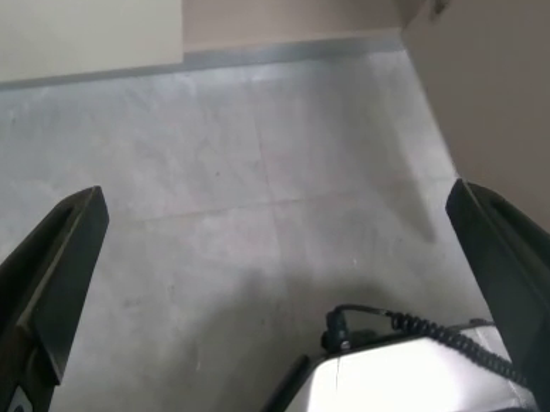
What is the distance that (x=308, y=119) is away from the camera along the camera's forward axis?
852 mm

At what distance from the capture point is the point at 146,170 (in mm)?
769

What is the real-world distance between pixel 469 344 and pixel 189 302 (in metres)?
0.41

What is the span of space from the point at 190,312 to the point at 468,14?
58.8 cm

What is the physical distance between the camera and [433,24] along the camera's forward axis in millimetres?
714

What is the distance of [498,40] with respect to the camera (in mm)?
613

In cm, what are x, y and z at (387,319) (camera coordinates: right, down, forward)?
(13.5, 13.7, 56.4)

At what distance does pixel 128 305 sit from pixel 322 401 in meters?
0.36

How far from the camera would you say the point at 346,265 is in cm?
80.0

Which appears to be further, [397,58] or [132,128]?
[397,58]

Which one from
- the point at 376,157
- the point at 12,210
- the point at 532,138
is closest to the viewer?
the point at 532,138

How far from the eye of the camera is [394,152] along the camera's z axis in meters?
0.87

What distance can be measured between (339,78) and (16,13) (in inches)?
21.88

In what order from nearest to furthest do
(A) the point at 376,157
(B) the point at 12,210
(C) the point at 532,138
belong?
(C) the point at 532,138, (B) the point at 12,210, (A) the point at 376,157

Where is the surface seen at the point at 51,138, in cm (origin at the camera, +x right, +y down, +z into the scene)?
(-37.1, -11.3, 74.7)

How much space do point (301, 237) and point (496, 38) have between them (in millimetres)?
402

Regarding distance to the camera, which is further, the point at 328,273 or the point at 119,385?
the point at 328,273

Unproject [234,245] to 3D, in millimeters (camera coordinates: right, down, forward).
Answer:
(-69, 66, 770)

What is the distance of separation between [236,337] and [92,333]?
0.732ft

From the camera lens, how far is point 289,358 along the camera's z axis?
0.74 metres

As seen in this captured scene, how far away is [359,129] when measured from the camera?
34.13 inches

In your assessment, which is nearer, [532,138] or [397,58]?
[532,138]

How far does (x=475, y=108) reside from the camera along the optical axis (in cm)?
68.3
